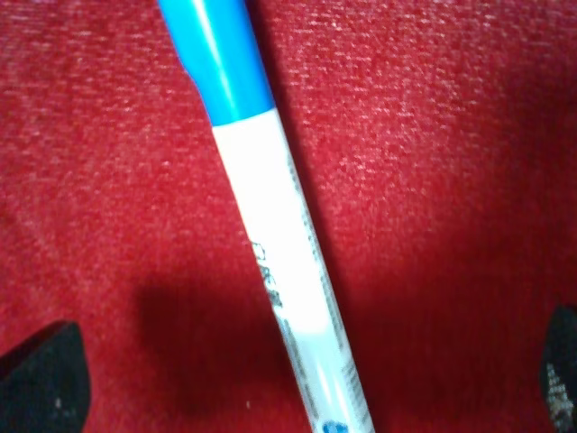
Looking down the gripper's axis, the fingertips are behind the pen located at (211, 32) by 0.006 m.
For alignment with the pen, the direction of travel is left.
The vertical component of the pen's offset from the gripper axis, in the wrist image, is 0.068 m up.
